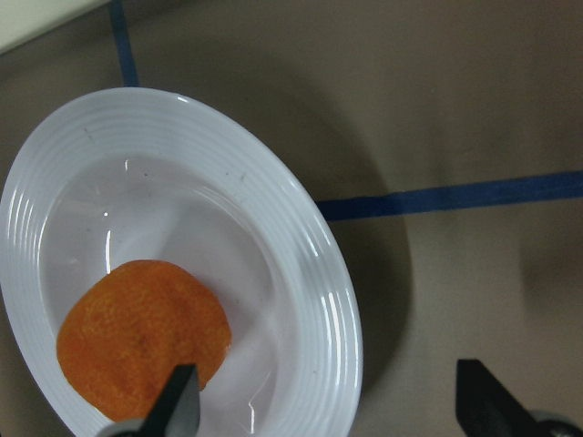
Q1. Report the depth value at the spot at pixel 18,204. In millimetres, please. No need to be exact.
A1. Somewhere near 235 mm.

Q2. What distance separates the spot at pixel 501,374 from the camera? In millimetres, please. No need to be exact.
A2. Close to 178 mm.

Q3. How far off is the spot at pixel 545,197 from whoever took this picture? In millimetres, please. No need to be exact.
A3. I'd say 157 mm.

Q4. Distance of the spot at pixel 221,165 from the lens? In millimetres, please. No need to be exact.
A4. That's 178 mm.

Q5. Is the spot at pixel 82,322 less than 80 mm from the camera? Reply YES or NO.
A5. NO

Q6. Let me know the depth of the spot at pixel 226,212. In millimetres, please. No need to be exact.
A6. 198 mm.

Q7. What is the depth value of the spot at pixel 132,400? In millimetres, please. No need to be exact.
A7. 174 mm from the camera.

